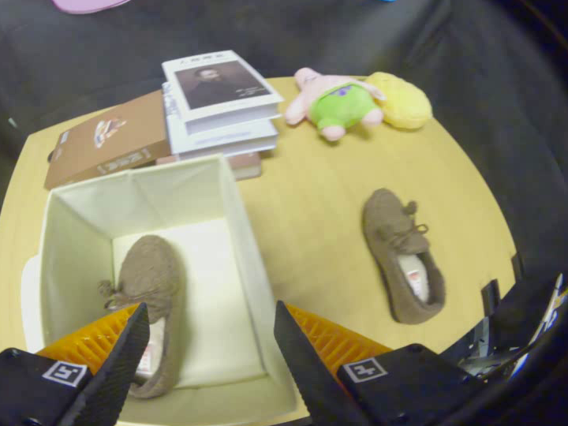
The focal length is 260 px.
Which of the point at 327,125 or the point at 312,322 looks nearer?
the point at 312,322

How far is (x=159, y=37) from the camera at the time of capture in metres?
0.48

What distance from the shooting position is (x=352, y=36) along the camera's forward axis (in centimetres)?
64.2

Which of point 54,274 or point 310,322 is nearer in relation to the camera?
point 310,322

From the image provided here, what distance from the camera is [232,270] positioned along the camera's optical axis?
13.24 inches

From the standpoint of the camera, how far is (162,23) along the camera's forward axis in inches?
17.47

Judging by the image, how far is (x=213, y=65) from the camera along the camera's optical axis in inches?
17.67

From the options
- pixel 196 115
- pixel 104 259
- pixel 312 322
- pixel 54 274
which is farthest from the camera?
pixel 196 115

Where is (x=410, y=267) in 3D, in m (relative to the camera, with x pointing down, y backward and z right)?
(0.087, -0.339, 0.190)

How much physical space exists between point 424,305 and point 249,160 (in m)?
0.36

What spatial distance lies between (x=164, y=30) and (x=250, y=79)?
364 millimetres

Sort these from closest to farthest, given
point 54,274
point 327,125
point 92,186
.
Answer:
1. point 54,274
2. point 92,186
3. point 327,125

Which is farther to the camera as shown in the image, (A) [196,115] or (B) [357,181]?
(B) [357,181]

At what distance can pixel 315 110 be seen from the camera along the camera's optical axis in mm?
466

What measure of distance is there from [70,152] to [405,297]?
622 mm

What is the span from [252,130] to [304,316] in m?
0.34

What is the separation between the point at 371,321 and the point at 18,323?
58.8 cm

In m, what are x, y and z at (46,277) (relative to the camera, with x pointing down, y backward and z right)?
(0.071, -0.153, -0.209)

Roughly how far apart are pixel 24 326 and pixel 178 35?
0.86 m

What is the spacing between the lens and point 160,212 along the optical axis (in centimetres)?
30.4

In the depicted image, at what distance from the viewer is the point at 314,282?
0.35 m

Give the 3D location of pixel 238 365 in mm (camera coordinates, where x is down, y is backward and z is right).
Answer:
(220, -269, -43)

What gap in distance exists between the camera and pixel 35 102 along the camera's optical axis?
43.6 centimetres
